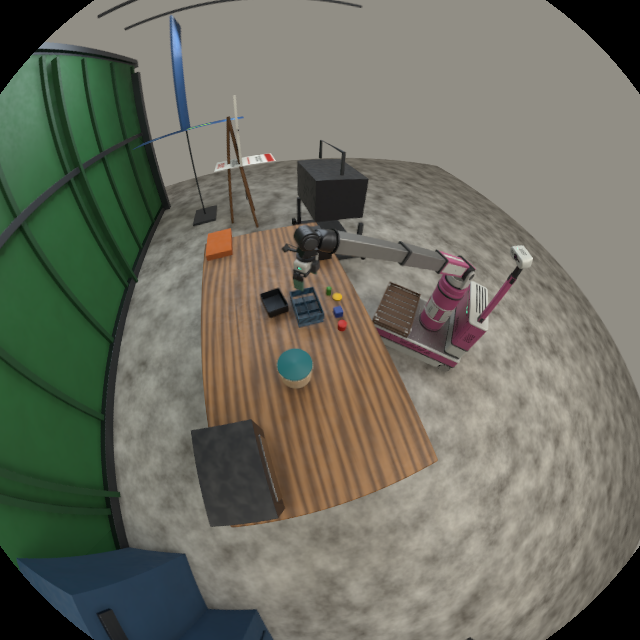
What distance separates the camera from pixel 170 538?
97.7cm

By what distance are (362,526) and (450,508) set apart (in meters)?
0.717

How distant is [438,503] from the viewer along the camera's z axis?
4.136 ft

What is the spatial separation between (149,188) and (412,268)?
184.67 inches

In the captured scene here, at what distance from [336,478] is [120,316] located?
2.750m

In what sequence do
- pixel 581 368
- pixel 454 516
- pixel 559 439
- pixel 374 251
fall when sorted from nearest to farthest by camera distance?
pixel 374 251, pixel 454 516, pixel 559 439, pixel 581 368

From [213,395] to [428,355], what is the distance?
5.497 ft

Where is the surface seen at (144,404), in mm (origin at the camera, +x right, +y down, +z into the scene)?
(-1584, 762, 1623)

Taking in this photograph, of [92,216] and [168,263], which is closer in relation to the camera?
[92,216]

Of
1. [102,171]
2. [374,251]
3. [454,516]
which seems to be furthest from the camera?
[102,171]

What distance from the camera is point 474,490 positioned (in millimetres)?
1282

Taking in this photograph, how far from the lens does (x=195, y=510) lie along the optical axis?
117.4cm

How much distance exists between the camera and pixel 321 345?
3.904 ft

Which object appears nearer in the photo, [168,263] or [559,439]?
[559,439]

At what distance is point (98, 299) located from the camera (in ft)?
5.606

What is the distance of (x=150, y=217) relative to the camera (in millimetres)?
3160

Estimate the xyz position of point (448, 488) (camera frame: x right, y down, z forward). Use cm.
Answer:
(100.9, 132.2, 132.6)

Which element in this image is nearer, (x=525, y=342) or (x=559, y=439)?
(x=559, y=439)

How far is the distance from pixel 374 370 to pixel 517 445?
1.903 meters

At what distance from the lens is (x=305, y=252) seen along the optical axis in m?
0.754

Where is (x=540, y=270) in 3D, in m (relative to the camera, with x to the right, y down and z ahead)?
(4.386, -0.985, 3.166)

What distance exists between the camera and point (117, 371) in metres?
1.769

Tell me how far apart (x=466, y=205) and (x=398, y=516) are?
5.977 meters
